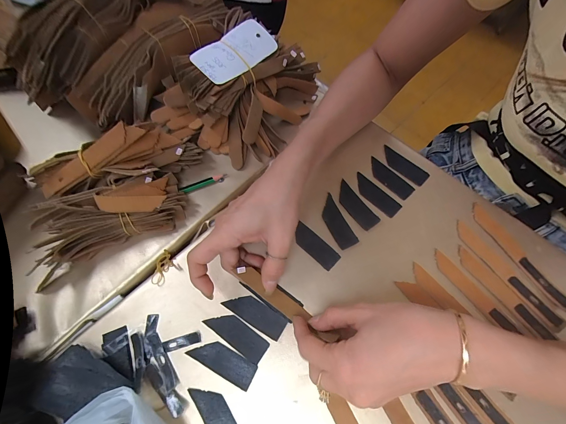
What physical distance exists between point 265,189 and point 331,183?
113 mm

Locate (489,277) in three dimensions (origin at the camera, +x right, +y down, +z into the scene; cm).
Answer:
(21.4, 6.8, 27.3)

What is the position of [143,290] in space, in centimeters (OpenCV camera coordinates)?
(-14.7, 8.3, 27.8)

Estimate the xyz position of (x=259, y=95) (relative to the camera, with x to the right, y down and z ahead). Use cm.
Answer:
(-3.0, -14.7, 33.2)

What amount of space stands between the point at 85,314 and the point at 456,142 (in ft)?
1.77

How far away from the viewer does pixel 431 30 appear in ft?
0.89

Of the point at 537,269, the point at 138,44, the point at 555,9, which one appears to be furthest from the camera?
the point at 138,44

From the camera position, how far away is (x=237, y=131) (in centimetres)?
33.4

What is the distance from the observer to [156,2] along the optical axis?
14.38 inches

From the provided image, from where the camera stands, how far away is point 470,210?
0.30 meters

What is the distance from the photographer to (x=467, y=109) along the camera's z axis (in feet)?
4.40

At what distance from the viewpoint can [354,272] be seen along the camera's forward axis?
28.0cm

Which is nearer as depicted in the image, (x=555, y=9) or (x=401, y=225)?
(x=555, y=9)

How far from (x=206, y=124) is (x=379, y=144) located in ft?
0.73

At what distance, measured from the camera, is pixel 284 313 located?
262 millimetres

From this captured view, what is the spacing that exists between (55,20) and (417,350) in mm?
479

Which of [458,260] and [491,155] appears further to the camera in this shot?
[491,155]

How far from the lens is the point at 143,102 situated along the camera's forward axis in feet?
1.13

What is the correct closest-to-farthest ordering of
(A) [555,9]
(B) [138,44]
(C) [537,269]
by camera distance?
(A) [555,9]
(C) [537,269]
(B) [138,44]

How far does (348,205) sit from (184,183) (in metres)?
0.20

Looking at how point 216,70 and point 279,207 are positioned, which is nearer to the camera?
point 279,207

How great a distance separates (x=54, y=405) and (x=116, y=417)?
5.4 centimetres

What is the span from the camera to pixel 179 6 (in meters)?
0.38
